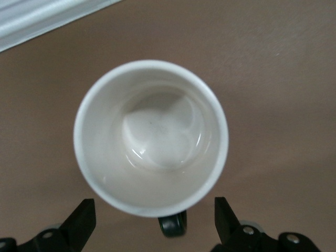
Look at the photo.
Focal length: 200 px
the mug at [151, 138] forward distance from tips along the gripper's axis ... 1.6 in.
